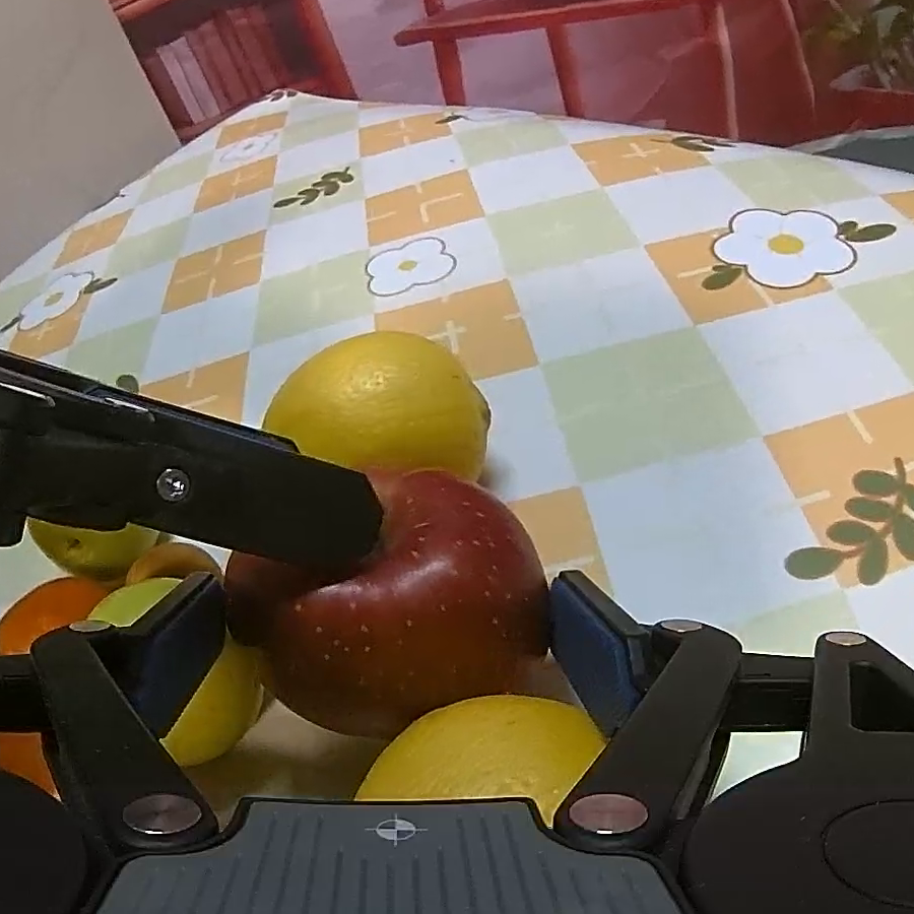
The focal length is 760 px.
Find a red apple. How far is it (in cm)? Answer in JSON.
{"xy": [441, 618], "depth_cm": 12.4}
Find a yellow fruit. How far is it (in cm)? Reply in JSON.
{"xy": [379, 398], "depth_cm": 18.6}
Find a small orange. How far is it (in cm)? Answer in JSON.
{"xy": [63, 600], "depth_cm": 19.2}
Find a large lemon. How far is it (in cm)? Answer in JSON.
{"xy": [226, 701], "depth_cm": 15.4}
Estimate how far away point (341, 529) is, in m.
0.126
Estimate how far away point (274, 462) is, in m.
0.123
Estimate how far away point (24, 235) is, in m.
1.211
